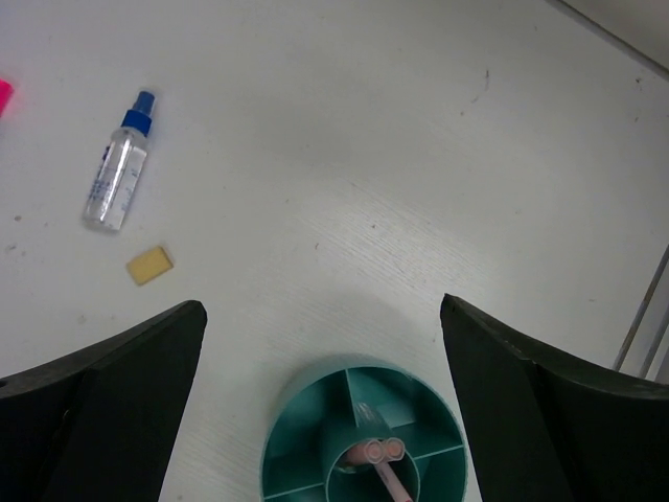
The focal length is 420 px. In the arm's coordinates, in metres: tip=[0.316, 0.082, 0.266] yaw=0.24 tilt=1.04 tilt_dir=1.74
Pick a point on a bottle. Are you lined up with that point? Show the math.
Bottle: at (123, 157)
Spot straight below the gripper: (300, 316)
Gap right in the image ≈ -0.156 m
Gap up in the image ≈ 0.138 m
Image right, in the arm's axes = (cos(yaw), sin(yaw)) = (cos(0.24), sin(0.24)) = (0.971, 0.238)
Image up, in the arm's axes = (-sin(yaw), cos(yaw)) = (-0.238, 0.971)
Move = gap right × image right + gap up × image up = -0.156 × (0.971, 0.238) + 0.138 × (-0.238, 0.971) = (-0.184, 0.097) m
New position = tip + move = (0.316, 0.082) + (-0.184, 0.097) = (0.132, 0.179) m
Distance to move = √((-0.184)² + 0.097²) = 0.208 m
Lined up (within 0.02 m)? 0.208 ≥ 0.02, so no
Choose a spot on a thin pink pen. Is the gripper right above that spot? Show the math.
Thin pink pen: at (393, 481)
Spot straight below the gripper: (300, 316)
Gap right in the image ≈ 0.060 m
Gap up in the image ≈ -0.112 m
Image right, in the arm's axes = (cos(yaw), sin(yaw)) = (cos(0.24), sin(0.24)) = (0.971, 0.238)
Image up, in the arm's axes = (-sin(yaw), cos(yaw)) = (-0.238, 0.971)
Move = gap right × image right + gap up × image up = 0.060 × (0.971, 0.238) + (-0.112) × (-0.238, 0.971) = (0.085, -0.094) m
New position = tip + move = (0.316, 0.082) + (0.085, -0.094) = (0.401, -0.012) m
Distance to move = √(0.085² + (-0.094)²) = 0.127 m
Lined up (within 0.02 m)? 0.127 ≥ 0.02, so no
